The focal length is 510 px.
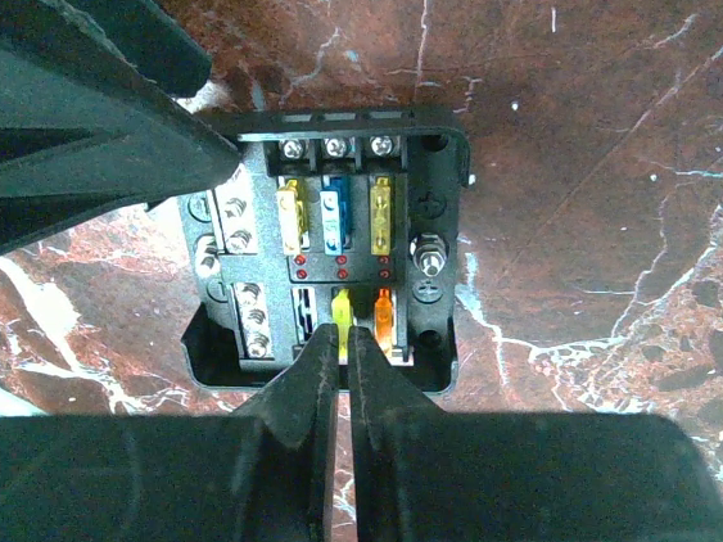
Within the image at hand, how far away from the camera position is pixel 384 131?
0.124 metres

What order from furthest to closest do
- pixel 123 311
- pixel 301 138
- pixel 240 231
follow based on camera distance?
pixel 123 311 → pixel 240 231 → pixel 301 138

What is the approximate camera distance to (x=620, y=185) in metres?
0.156

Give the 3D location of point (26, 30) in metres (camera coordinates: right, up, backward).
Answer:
(-0.047, 0.034, -0.069)

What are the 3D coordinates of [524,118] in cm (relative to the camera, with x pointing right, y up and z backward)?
(4.8, 4.5, -14.9)

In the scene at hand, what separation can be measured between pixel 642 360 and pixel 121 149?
184 millimetres

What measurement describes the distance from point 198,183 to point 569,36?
107 millimetres

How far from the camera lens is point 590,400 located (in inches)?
7.80

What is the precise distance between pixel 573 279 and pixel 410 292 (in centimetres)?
5.8

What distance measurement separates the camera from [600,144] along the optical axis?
151 mm

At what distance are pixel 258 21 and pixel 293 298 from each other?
8.1cm

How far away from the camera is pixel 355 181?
0.449ft

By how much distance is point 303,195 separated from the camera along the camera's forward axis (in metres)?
0.139

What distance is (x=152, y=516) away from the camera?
0.096ft

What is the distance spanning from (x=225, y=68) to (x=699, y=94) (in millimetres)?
136

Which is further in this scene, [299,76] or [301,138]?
[299,76]

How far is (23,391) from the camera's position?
0.223m

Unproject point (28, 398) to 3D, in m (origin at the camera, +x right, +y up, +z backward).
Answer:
(-0.153, -0.059, -0.226)

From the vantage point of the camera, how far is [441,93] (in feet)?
0.484

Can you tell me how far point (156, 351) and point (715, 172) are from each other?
20.7 centimetres

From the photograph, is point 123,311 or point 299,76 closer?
point 299,76

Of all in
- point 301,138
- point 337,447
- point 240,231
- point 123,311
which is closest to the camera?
point 337,447

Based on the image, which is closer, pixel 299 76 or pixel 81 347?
pixel 299 76
